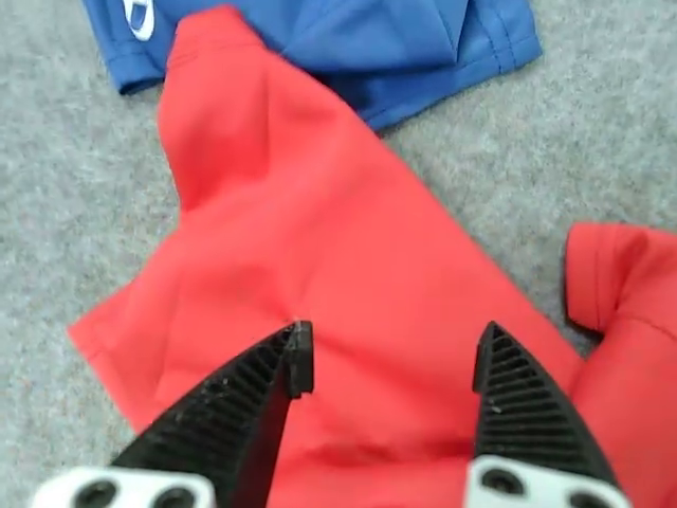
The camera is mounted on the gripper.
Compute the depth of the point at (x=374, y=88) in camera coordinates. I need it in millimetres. 200
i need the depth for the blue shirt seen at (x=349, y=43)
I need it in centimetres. 17.6
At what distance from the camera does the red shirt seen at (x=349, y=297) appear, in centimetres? 19.3
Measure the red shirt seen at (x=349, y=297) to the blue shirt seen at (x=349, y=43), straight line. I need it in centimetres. 9.6
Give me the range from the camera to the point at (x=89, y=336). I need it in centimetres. 21.4
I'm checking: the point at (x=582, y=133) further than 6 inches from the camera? yes
